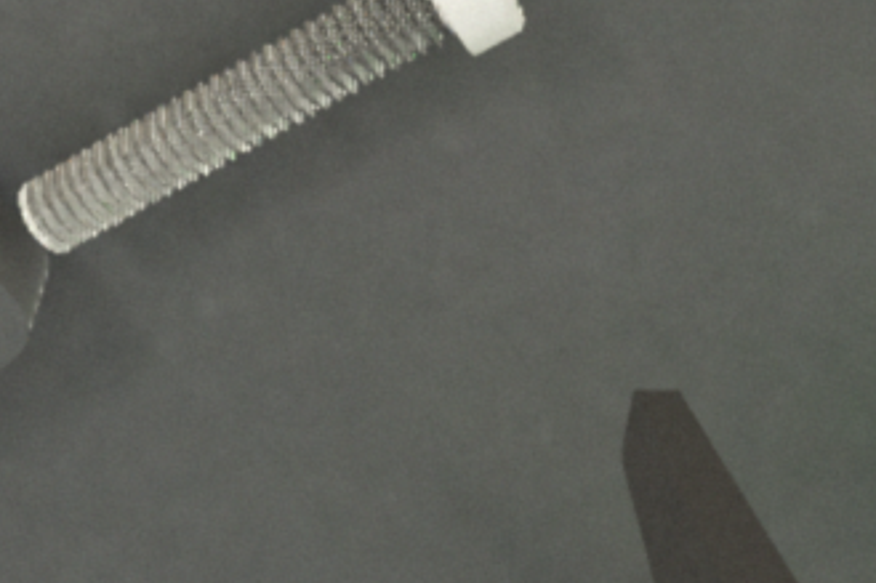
1. In the gripper's own coordinates, how far up or down is the bolt at (283, 83) from its approach axis? [cm]
2.1 centimetres up.
2. How far is the fingertip position from point (528, 573)? [cm]
Approximately 16.0 centimetres.
3. Q: lateral offset of the bolt at (283, 83) from the end effector's fingertips. [cm]
0.3 centimetres left.
